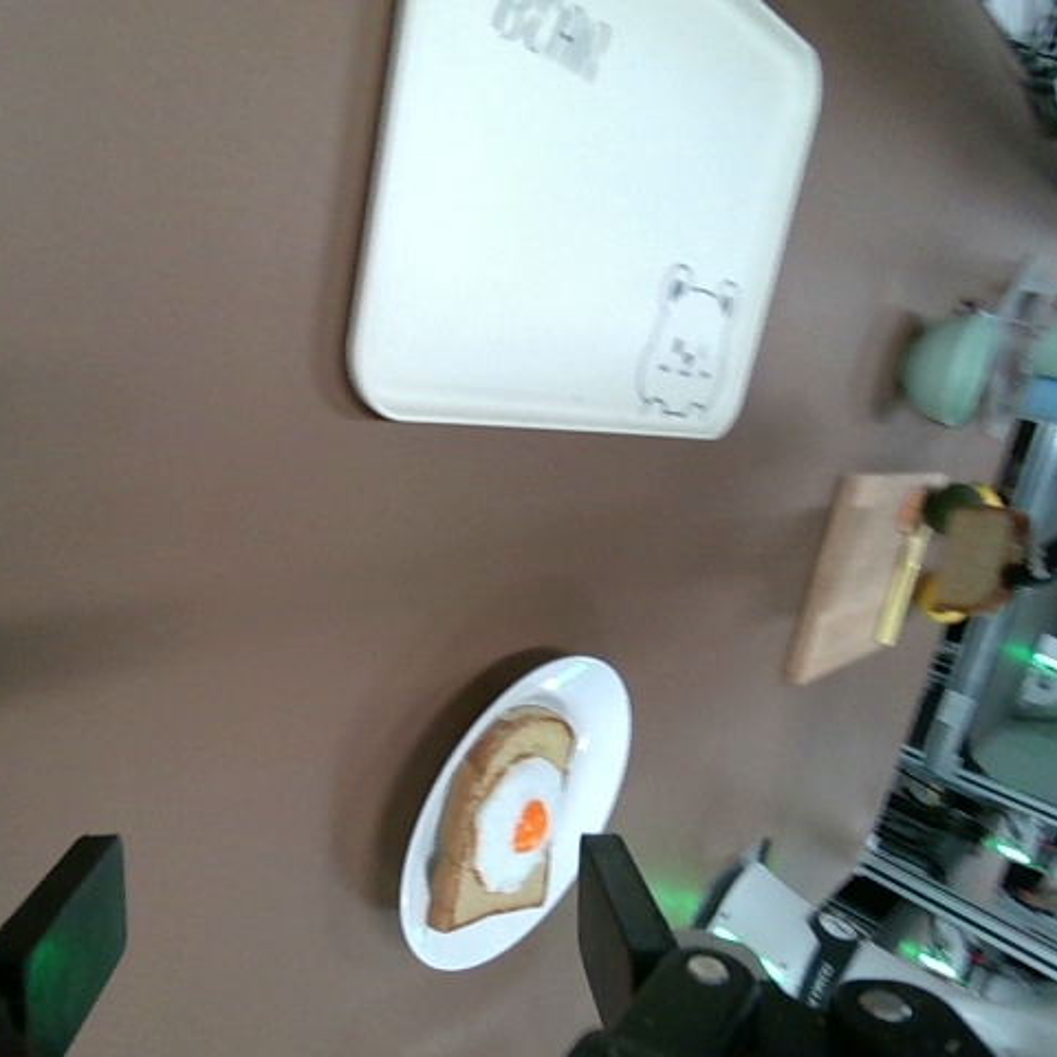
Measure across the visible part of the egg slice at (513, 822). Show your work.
True size: about 8.8 cm
Opposite edges: (492, 889), (535, 758)
Apparent size = sqrt((535 - 492)^2 + (889 - 758)^2) = 138 px
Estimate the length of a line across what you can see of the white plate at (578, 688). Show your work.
True size: about 21.8 cm
Opposite edges: (429, 962), (600, 662)
Apparent size = sqrt((600 - 429)^2 + (962 - 662)^2) = 345 px
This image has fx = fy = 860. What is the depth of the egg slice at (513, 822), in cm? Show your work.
Depth = focal length * true size / apparent size = 860 * 8.8 / 138 = 54.8 cm
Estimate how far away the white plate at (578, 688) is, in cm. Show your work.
Depth = focal length * true size / apparent size = 860 * 21.8 / 345 = 54.3 cm
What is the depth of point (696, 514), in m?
0.668
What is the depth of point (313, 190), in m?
0.345
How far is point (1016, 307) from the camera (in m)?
1.105
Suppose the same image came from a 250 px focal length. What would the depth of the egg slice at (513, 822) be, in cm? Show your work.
Depth = focal length * true size / apparent size = 250 * 8.8 / 138 = 15.9 cm
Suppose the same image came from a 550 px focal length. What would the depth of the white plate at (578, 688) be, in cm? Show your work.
Depth = focal length * true size / apparent size = 550 * 21.8 / 345 = 34.8 cm
